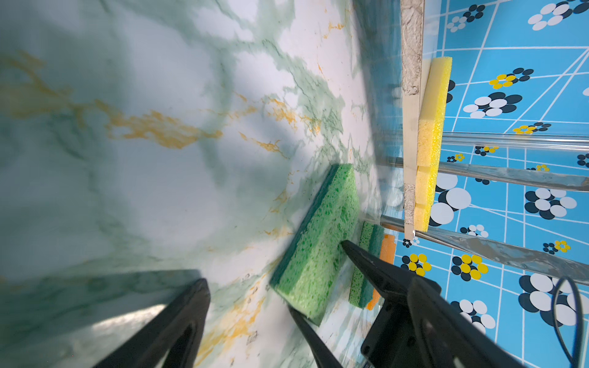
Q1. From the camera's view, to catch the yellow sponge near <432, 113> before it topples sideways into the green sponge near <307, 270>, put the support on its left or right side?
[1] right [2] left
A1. 2

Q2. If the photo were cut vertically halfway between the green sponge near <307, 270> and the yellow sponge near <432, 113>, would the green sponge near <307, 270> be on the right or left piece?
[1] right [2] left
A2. 2

